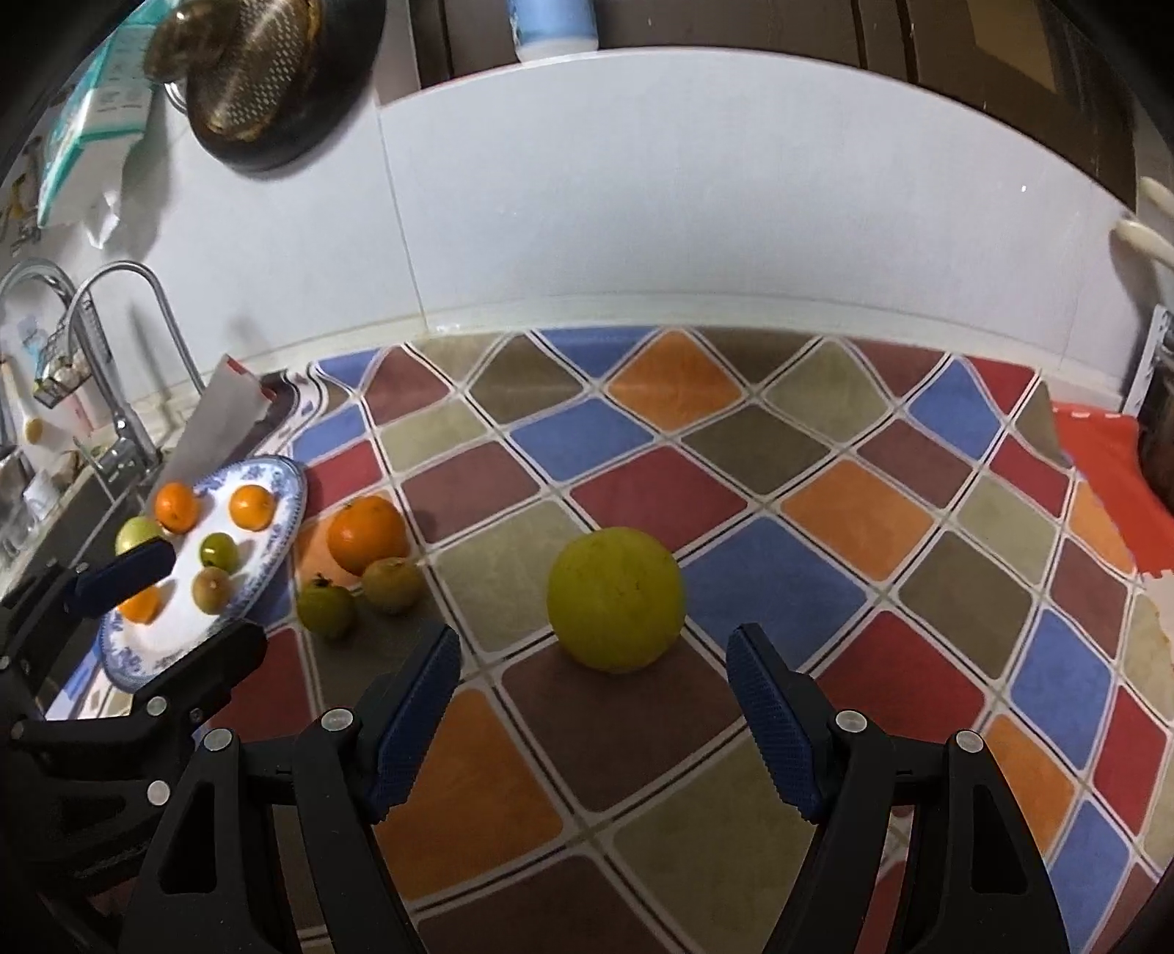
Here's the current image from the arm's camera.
| the big yellow fruit breadth | 48 mm |
| distance camera to the plate | 230 mm |
| camera range to the big yellow fruit | 142 mm |
